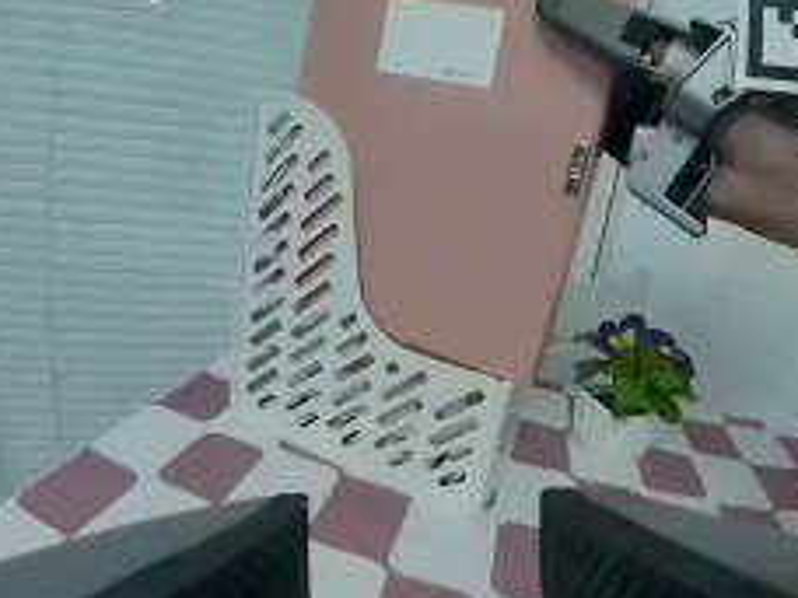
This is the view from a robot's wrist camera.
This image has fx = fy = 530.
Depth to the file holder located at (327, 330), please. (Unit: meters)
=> Maybe 0.429 m.
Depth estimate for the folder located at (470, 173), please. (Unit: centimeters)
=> Maybe 36.9 cm.
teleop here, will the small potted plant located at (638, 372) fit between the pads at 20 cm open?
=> Yes.
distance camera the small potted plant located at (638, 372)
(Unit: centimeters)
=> I'd estimate 45.9 cm.
